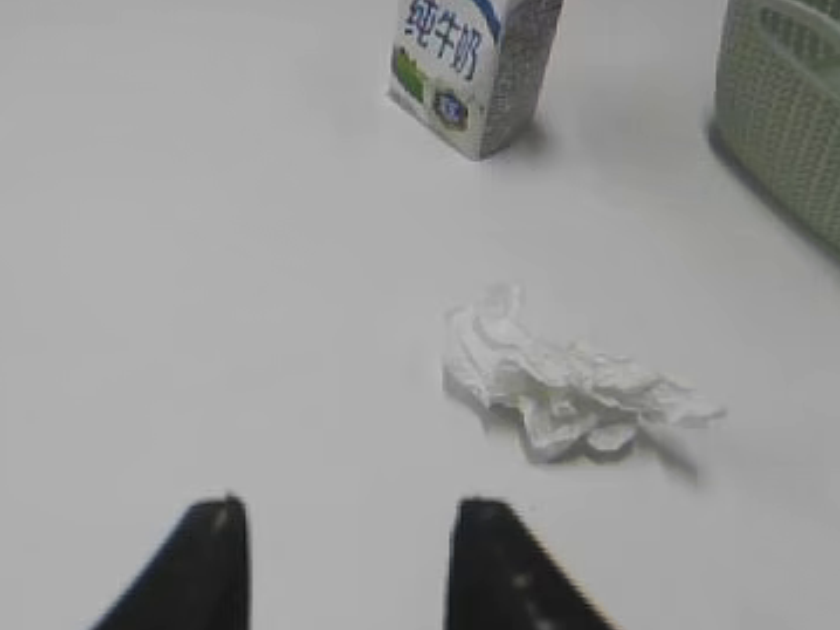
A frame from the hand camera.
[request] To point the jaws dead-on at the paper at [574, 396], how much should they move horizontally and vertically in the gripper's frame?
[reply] Right: 0.082 m, down: 0.106 m.
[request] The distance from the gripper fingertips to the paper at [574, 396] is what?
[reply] 0.286 m.
